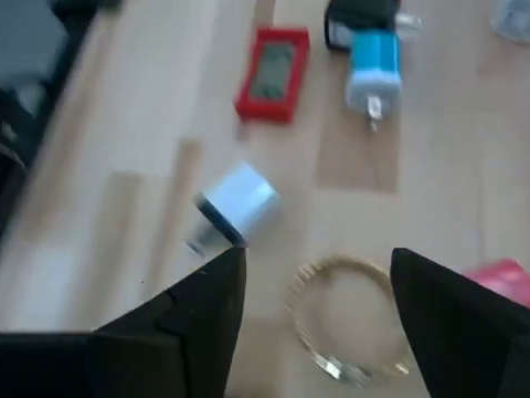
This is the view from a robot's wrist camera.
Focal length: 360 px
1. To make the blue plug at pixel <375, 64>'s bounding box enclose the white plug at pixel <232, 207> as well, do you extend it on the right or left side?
Left.
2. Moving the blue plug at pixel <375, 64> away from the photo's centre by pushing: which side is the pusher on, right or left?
Left.
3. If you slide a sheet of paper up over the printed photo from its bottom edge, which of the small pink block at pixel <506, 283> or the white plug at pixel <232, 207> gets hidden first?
The small pink block.
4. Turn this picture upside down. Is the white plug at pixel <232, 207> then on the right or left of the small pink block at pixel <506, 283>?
Right.
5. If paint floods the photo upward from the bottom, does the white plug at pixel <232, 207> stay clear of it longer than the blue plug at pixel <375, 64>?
No.
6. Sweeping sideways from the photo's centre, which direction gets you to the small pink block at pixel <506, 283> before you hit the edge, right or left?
Right.
